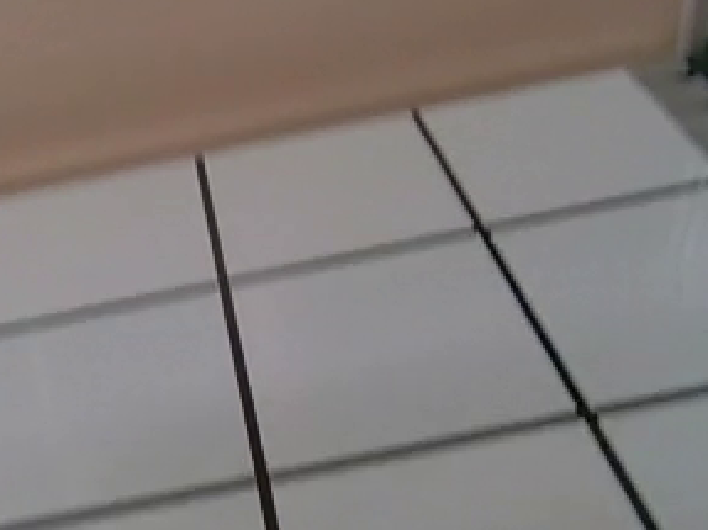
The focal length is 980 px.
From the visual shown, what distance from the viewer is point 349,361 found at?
1.095ft

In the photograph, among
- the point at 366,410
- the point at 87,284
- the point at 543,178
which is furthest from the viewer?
the point at 543,178

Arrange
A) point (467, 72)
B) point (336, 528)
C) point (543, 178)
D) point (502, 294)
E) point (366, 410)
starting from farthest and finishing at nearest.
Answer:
point (467, 72) → point (543, 178) → point (502, 294) → point (366, 410) → point (336, 528)

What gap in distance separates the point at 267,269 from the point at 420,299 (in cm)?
6.1

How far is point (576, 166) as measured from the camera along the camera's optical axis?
16.37 inches

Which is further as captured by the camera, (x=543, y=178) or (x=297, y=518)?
(x=543, y=178)

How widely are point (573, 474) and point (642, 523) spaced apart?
0.077 feet

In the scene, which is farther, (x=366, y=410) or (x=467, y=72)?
(x=467, y=72)

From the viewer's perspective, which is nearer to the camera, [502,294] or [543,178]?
[502,294]

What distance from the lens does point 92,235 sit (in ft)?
1.33

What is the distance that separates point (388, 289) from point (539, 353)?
61mm

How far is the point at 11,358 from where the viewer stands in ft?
1.14

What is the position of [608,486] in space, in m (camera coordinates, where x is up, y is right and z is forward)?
(-0.063, 0.071, 0.286)

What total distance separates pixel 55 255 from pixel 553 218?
19.9 cm

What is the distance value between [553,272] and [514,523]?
0.370 ft

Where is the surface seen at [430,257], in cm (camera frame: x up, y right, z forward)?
(0.2, 2.7, 37.7)

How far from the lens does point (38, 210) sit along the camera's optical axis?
425mm

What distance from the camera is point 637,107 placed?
44.7cm

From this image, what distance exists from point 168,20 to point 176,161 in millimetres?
65

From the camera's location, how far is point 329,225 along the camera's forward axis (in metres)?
0.40

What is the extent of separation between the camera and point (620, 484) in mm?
287

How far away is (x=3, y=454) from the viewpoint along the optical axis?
309 mm

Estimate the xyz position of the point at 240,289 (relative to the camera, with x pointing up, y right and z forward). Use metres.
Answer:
(-0.009, -0.043, 0.369)
